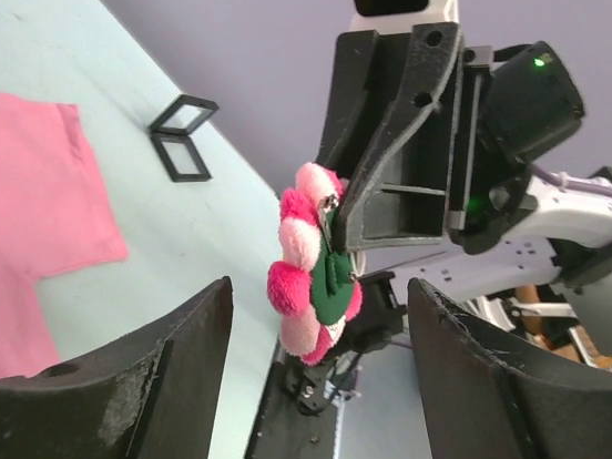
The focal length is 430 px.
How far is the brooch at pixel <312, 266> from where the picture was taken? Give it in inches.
around 5.0 in
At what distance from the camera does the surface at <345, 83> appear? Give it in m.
around 0.205 m
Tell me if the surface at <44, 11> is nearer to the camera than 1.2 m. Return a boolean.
true
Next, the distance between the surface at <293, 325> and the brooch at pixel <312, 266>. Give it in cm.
around 1.9 cm
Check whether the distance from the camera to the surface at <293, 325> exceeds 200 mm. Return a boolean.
false
